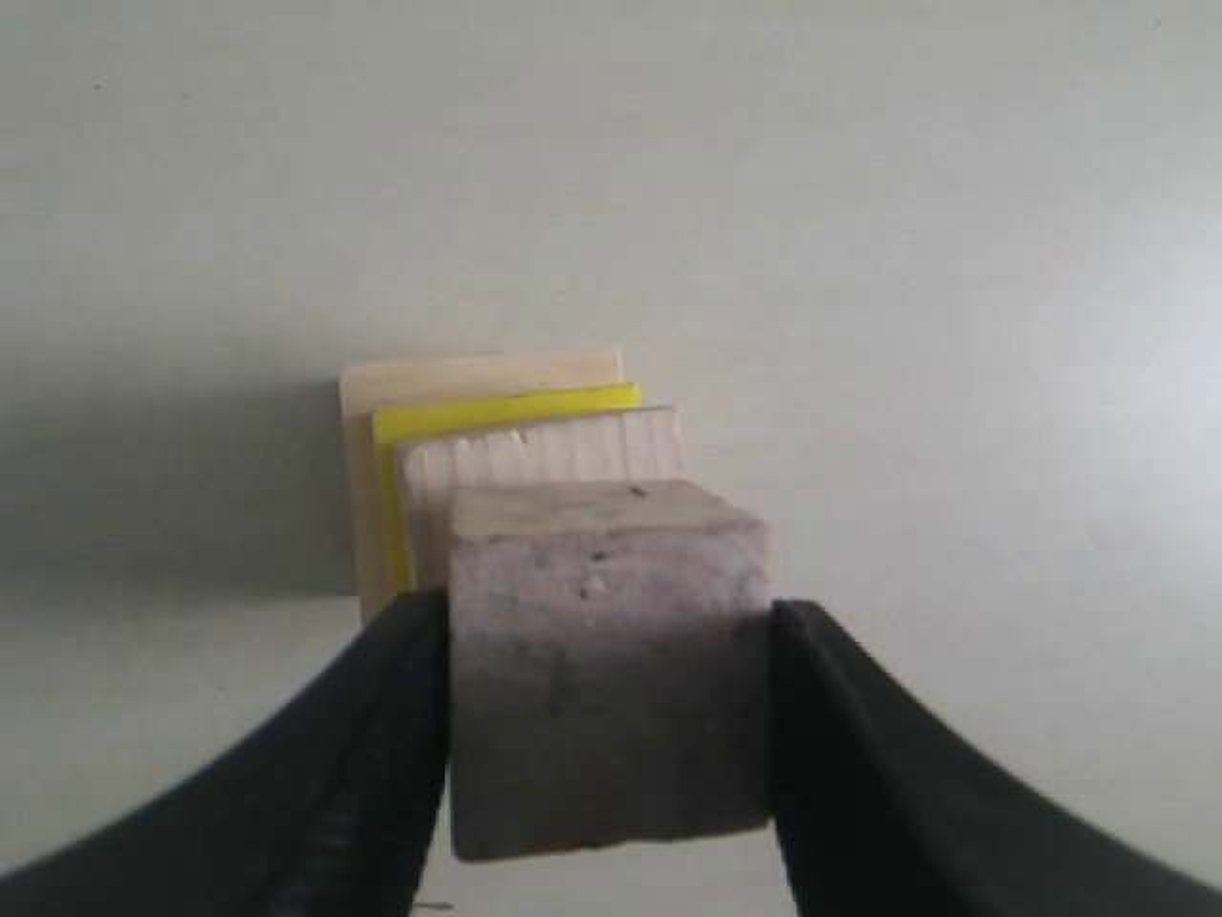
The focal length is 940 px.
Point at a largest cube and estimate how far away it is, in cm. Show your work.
Position in the image: (608, 602)
Edges: (453, 671), (766, 668)
Span in pixels = sqrt((766 - 453)**2 + (671 - 668)**2) = 313 px
Actual span ~ 3.6 cm
Distance = focal length * actual span / span in pixels = 940 * 3.6 / 313 = 10.8 cm
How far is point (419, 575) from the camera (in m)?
0.153
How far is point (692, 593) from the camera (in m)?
0.110
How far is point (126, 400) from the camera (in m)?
0.310
